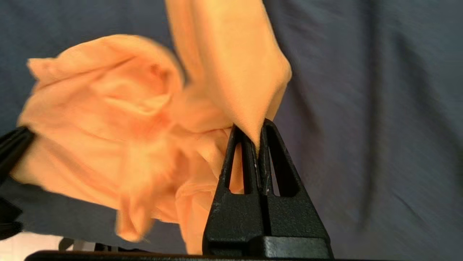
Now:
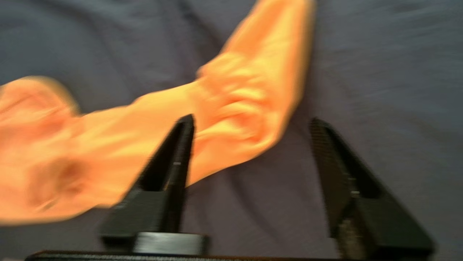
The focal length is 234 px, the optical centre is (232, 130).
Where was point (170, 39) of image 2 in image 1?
[359, 48]
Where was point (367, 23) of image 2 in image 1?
out of view
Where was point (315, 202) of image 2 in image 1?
out of view
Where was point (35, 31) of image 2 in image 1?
out of view
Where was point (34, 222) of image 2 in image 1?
[117, 209]
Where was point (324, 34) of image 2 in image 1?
out of view
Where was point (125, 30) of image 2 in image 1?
[294, 12]
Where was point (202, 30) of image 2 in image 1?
[406, 52]
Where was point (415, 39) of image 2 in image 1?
out of view
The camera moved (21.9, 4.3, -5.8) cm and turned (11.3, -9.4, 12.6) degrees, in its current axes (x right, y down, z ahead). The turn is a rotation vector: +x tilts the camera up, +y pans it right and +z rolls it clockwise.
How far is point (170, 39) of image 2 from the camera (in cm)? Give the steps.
Same point in image 1: (359, 48)
Lens distortion: small
Without the rotation = (359, 48) rotated by (-11.3, 9.4, -12.6) degrees = (386, 61)
Shift in x = 386 − 170 = 216 px
Pixels from centre = 386 − 232 = 154 px
Depth = (focal length × move right − pixels from centre × move ahead) ÷ shift = (234 × 21.9 − 154 × (-5.8)) ÷ 216 = (5124.6 − (-893.2)) ÷ 216 = 6017.8 ÷ 216 = 27.9 cm
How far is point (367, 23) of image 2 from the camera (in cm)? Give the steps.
Same point in image 1: out of view, so can't triangulate
Depth by eye ≈ 21.5 cm
